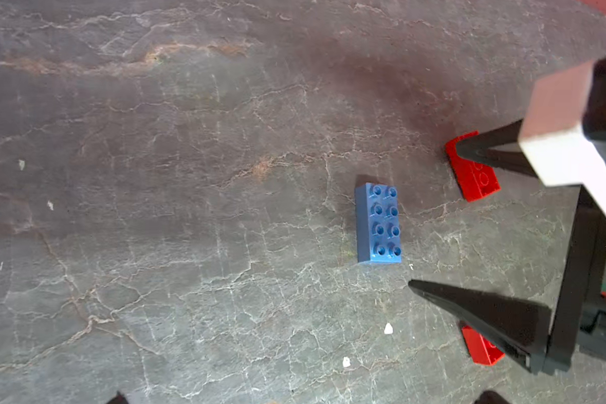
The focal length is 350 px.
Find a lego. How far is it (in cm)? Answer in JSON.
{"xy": [378, 223], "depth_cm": 29.1}
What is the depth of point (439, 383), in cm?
30.9
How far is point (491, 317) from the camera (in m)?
0.18
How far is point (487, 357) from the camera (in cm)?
31.1
